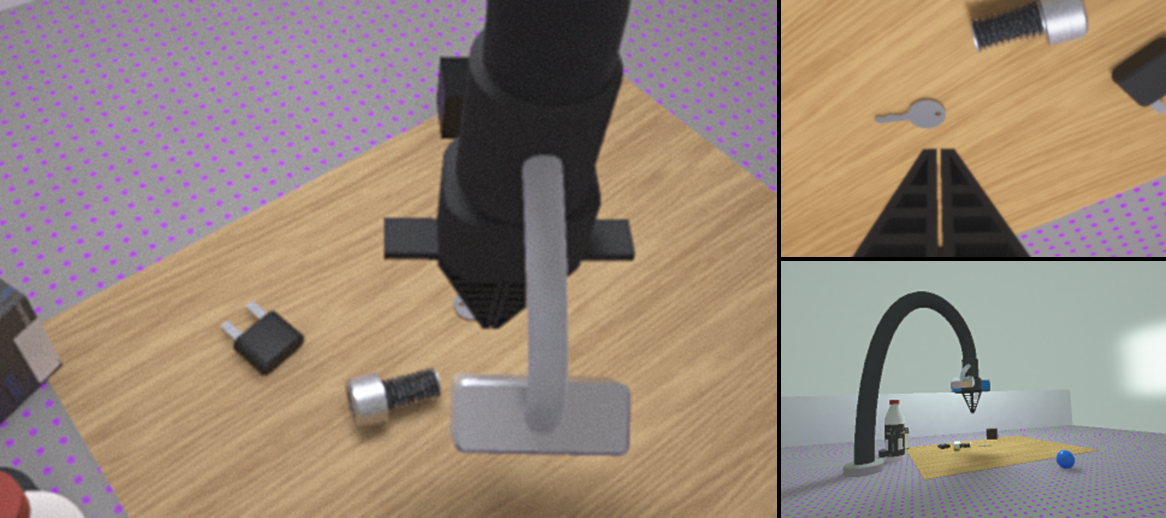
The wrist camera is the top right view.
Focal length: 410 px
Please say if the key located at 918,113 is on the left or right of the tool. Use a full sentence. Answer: To center on the key located at 918,113, the arm must translate left.
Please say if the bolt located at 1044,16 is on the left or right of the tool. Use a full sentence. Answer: To center on the bolt located at 1044,16, the arm must translate right.
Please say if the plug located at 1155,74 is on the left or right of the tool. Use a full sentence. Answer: To center on the plug located at 1155,74, the arm must translate right.
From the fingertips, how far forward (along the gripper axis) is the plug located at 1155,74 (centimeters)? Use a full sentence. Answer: The approach-axis offset between the TCP and the plug located at 1155,74 is 11.0 cm.
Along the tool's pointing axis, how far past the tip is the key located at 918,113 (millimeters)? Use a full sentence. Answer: In the pointing direction, the distance still to close between the jaws and the key located at 918,113 is 123 mm.
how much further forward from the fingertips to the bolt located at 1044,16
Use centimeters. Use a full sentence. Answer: Measured along the approach axis, the fingertips are short of the bolt located at 1044,16 by 9.7 cm.
